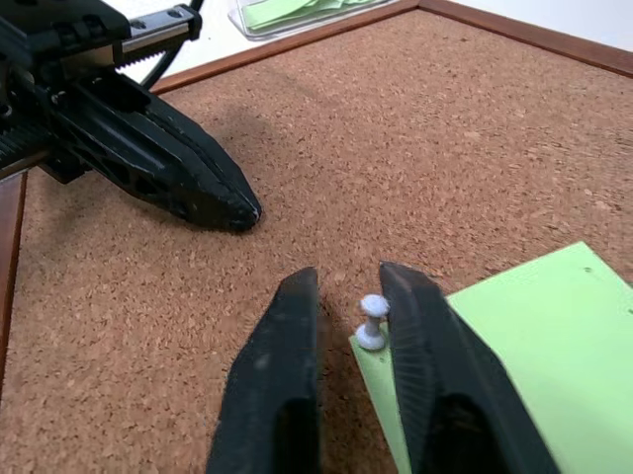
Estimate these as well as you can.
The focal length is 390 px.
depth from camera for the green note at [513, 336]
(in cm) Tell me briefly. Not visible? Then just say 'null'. From the lens, the green note at [513, 336] is about 9.5 cm away.
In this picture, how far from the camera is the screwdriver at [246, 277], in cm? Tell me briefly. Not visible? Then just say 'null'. null
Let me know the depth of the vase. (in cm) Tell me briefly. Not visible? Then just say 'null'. null
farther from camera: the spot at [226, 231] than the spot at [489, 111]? no
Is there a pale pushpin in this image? yes
